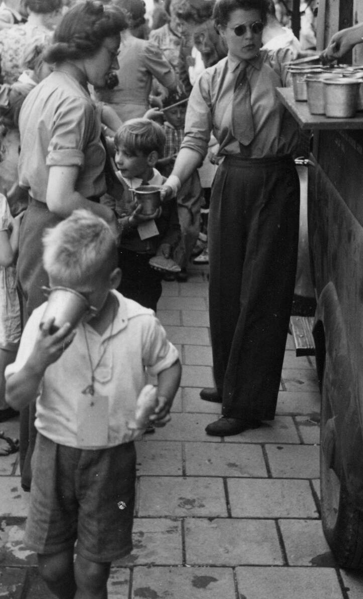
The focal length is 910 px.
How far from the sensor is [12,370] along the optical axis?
8.00ft

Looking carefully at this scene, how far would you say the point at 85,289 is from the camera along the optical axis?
2.41 metres

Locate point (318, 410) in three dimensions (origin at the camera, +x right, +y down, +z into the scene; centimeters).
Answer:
(75, 61, 493)

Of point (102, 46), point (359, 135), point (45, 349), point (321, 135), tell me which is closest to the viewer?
point (45, 349)

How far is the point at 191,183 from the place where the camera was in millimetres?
6620

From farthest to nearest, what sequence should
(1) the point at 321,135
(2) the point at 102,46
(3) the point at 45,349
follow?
(1) the point at 321,135, (2) the point at 102,46, (3) the point at 45,349

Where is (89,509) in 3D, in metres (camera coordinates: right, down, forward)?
(-0.26, 0.60, 2.61)

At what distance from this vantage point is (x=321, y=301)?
372 cm

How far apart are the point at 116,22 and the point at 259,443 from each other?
2.14 metres

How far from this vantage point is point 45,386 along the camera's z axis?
8.41ft

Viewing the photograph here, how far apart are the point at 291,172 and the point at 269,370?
101 centimetres

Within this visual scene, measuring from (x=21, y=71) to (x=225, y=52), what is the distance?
1897 millimetres

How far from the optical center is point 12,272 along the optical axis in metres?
4.40

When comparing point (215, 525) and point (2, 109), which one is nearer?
point (215, 525)

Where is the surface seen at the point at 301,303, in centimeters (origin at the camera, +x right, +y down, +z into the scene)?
(73, 2, 554)

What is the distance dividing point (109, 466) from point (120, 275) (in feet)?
1.80

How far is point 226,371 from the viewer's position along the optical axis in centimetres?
467

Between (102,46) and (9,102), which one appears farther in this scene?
(9,102)

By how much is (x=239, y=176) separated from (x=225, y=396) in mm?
1118

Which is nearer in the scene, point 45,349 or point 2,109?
point 45,349

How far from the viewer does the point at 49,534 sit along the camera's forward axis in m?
2.64

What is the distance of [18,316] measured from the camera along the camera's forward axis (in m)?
4.40

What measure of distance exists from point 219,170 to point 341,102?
6.24 feet
